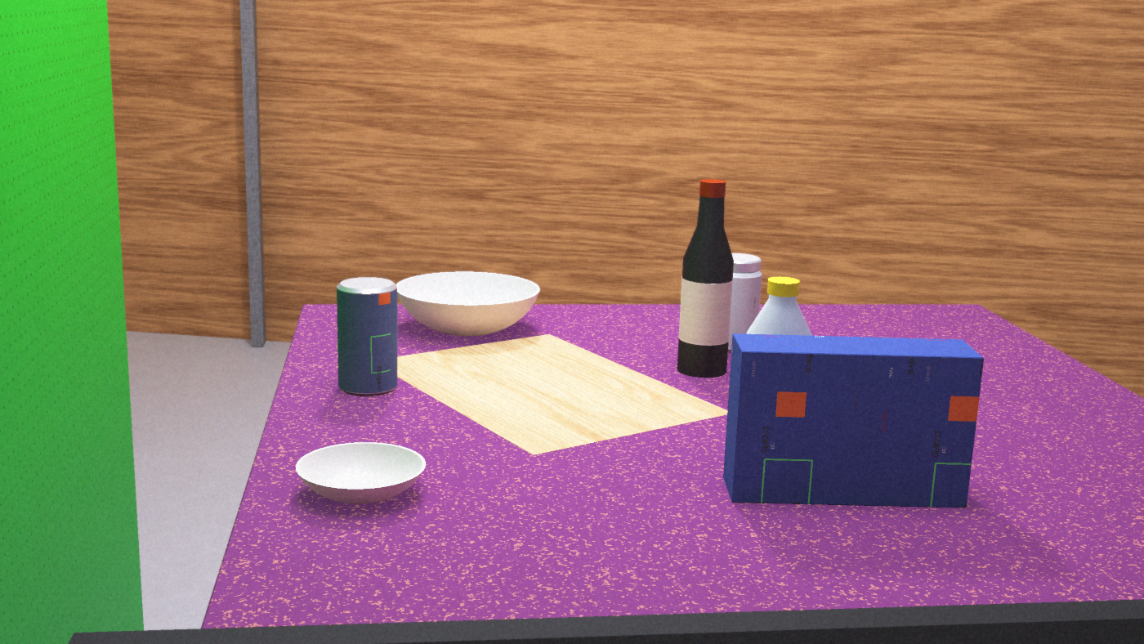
<question>How much extra distance from the camera does the surface at (731,211) have compared with the box located at (851,420)?</question>
<answer>~320.0cm</answer>
<question>How long would a straight line from the bowl located at (360,471) to the bottle located at (706,289) be?</question>
<answer>~50.4cm</answer>
<question>From the camera's point of view, which is nearer: the surface at (332,289) or the surface at (301,477)?</question>
<answer>The surface at (301,477)</answer>
<question>Camera distance of the bottle located at (706,289)?</question>
<answer>~149.8cm</answer>
<question>At what distance from the camera does the bowl located at (360,471) appear?</question>
<answer>~118.4cm</answer>
<question>Tell me the distance from the camera to the surface at (44,11).</question>
<answer>~139.3cm</answer>
